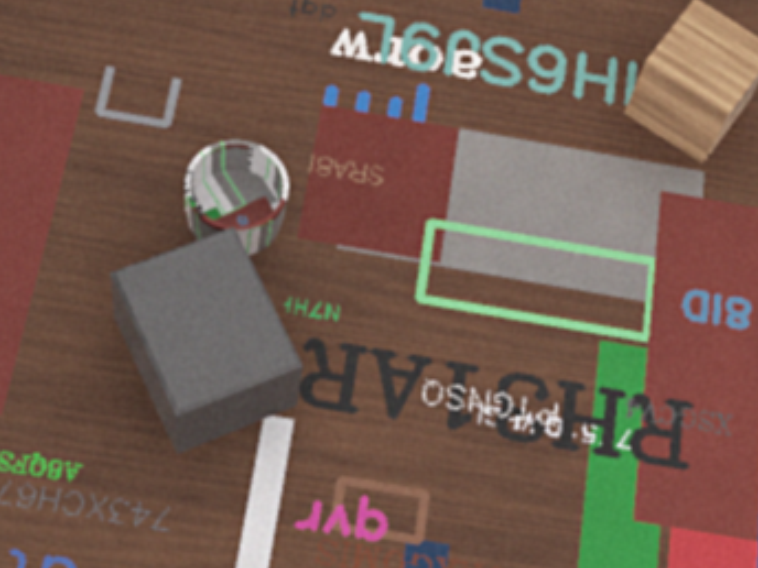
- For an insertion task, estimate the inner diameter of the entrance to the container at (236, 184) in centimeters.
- roughly 3.0cm
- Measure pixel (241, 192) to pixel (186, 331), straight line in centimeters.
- roughly 7.1cm
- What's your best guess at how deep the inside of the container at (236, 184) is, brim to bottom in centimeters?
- roughly 1.5cm
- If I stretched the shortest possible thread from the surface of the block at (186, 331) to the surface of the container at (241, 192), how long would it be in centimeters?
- roughly 0.5cm
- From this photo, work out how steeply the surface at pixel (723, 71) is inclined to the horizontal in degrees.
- roughly 0 degrees
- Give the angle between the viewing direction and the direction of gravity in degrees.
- roughly 27 degrees
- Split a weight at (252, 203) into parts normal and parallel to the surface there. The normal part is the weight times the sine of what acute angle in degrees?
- roughly 90 degrees
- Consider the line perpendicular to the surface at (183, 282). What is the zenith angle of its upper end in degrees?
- roughly 0 degrees
